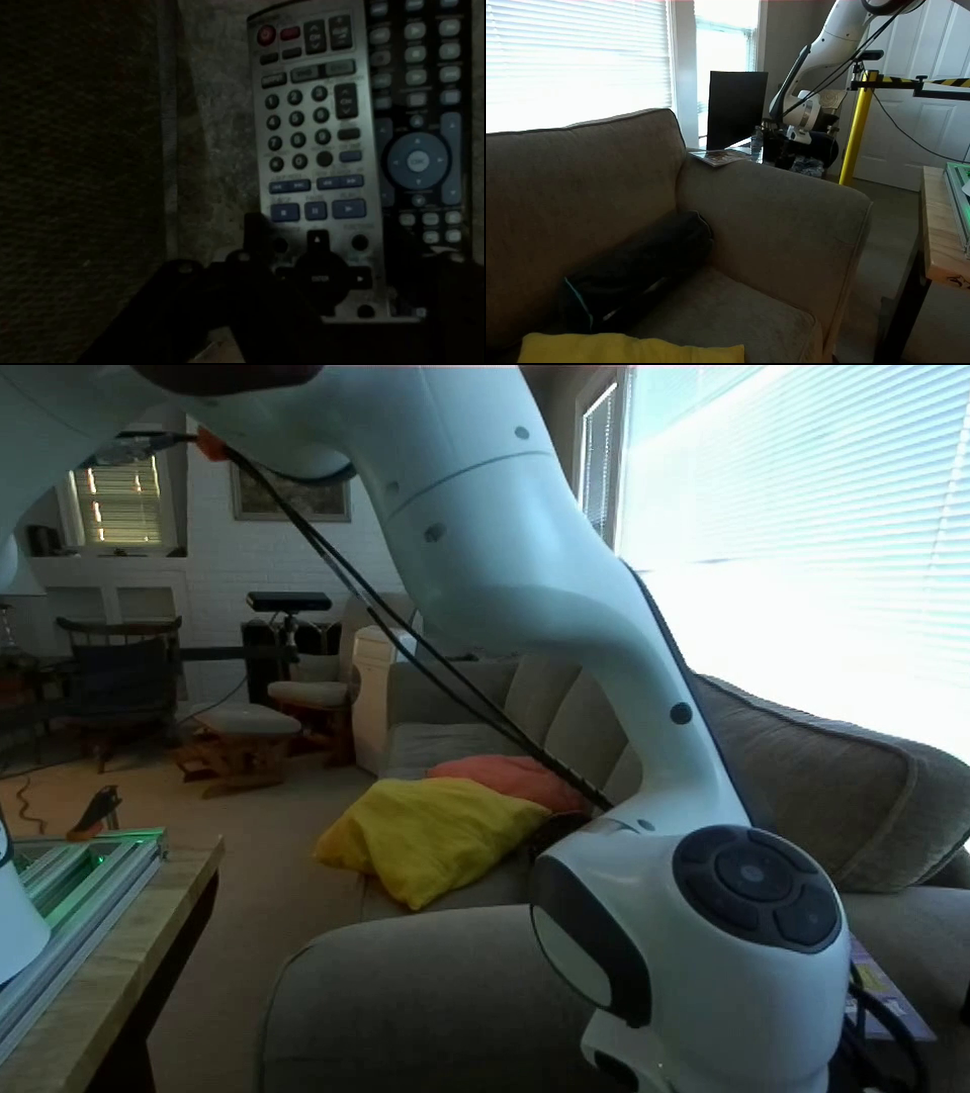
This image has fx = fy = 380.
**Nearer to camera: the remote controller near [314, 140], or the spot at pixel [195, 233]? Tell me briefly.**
the remote controller near [314, 140]

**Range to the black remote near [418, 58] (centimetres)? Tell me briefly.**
Around 16.5 centimeters.

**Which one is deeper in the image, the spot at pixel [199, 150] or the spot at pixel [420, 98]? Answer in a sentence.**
It would be the spot at pixel [199, 150].

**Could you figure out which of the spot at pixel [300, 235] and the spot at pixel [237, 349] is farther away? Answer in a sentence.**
The spot at pixel [237, 349] sits farther back.

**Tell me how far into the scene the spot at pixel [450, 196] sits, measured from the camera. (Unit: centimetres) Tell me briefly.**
16.7 centimeters, roughly.

